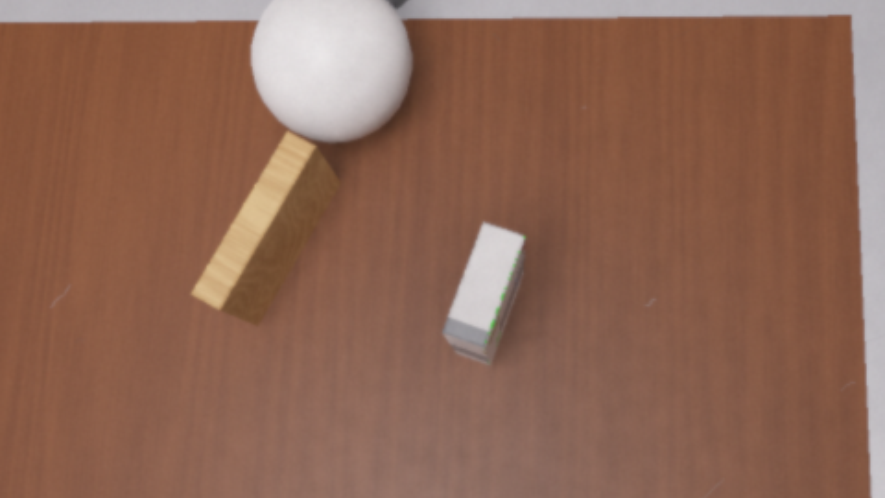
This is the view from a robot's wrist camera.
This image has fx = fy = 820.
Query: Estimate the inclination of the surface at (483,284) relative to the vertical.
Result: ~90 degrees
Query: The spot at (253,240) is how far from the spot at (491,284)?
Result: ~9.8cm
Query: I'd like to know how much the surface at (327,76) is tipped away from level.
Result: ~36 degrees
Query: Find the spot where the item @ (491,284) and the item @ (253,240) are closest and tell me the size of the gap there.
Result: ~7.7cm
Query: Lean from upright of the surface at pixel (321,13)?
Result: ~81 degrees
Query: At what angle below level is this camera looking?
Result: ~76 degrees
